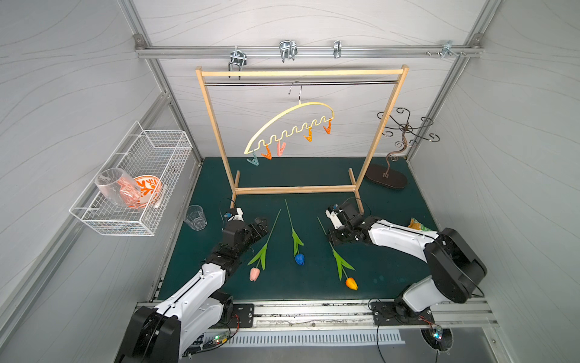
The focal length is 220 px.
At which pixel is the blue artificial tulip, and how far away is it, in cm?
(300, 259), 85.3 cm
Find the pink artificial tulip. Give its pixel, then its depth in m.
(254, 273), 0.817 m
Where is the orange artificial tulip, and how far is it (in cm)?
(350, 283), 79.6 cm
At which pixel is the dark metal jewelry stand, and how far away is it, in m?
(379, 174), 1.145 m
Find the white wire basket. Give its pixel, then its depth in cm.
(167, 149), 82.9 cm
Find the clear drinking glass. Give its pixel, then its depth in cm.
(195, 218), 98.1 cm
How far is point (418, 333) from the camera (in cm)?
72.4
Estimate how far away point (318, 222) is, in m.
0.987
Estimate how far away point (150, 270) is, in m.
0.843
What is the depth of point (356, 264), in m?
0.863
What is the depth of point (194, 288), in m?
0.509
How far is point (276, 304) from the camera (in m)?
0.785
